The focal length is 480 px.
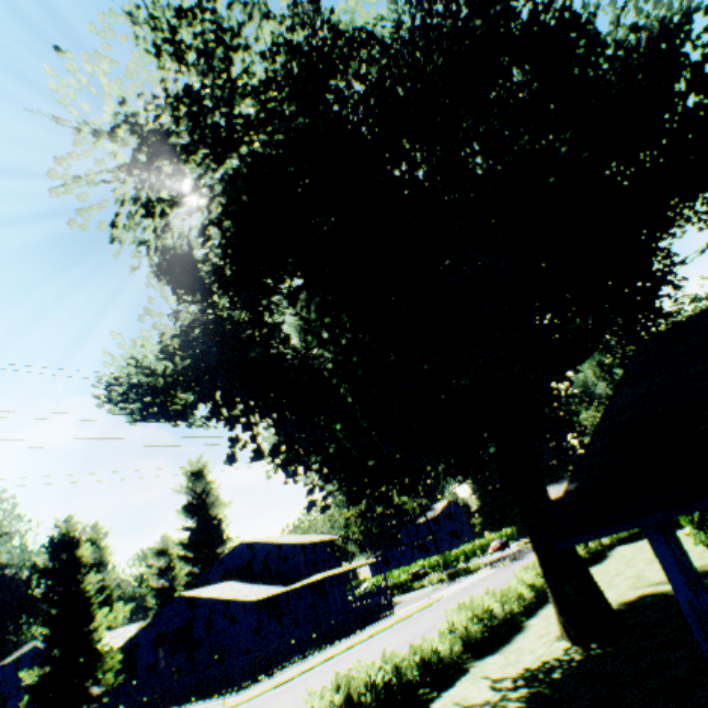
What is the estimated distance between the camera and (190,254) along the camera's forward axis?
14.3 m

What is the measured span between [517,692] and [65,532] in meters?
43.0

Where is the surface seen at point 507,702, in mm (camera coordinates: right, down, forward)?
(3783, 8465, 12224)

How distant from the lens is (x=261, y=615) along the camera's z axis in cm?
4128

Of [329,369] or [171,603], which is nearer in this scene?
[329,369]

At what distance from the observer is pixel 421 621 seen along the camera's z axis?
31035mm

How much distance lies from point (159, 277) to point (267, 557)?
42.5 metres

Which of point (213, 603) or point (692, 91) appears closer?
point (692, 91)

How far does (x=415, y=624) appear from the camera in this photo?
30.7 meters

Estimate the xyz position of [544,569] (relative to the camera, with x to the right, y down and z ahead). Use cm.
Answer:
(627, 703, 1610)

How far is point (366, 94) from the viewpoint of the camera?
1674 cm

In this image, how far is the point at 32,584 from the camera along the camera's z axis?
223 feet

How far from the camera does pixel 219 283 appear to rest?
13390mm

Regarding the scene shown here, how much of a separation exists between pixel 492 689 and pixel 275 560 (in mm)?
39493

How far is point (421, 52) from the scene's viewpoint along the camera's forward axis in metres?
13.2

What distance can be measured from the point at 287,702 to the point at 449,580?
3658cm

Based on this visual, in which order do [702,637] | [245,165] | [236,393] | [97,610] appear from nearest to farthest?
[702,637], [236,393], [245,165], [97,610]

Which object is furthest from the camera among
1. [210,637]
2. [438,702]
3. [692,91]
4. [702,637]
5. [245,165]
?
[210,637]

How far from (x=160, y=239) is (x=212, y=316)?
12.2ft

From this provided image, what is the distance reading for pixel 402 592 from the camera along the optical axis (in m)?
58.6

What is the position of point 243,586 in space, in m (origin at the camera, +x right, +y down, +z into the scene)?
(-9.57, 20.15, 44.16)

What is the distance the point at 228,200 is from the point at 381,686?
14100 millimetres
